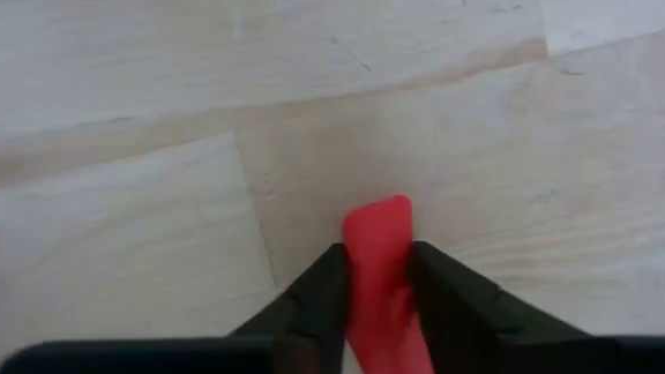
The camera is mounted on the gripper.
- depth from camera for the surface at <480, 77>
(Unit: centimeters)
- 9.7 cm
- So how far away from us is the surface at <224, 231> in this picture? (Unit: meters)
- 0.102 m
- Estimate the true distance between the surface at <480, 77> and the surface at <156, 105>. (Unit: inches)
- 3.3 in
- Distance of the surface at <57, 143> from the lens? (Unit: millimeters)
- 98 mm
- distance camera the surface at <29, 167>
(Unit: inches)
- 3.9 in
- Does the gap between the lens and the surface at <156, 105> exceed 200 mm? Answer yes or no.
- No
